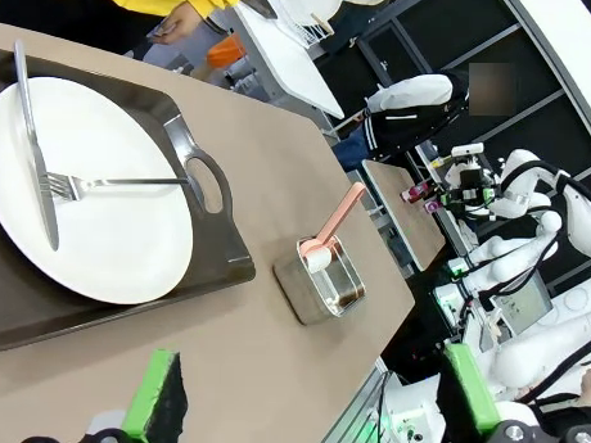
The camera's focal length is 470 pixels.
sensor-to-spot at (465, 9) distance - 3.88 metres
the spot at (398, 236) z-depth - 2.11 metres
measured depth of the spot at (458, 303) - 2.17 metres
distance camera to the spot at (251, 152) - 0.83 metres
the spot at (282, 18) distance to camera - 1.66 metres
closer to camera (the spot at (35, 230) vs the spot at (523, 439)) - the spot at (523, 439)
